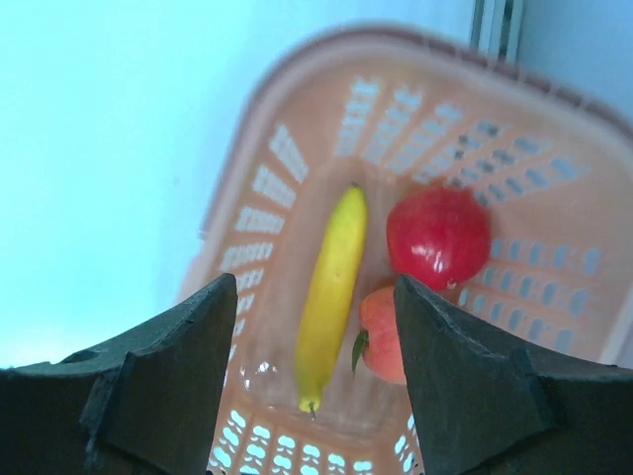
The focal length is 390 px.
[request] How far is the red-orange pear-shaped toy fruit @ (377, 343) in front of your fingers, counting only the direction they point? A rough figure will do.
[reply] 3 cm
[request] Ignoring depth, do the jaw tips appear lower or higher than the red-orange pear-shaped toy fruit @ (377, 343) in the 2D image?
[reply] Higher
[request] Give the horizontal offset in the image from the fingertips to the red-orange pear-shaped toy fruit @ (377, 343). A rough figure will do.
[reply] Right: 4 cm
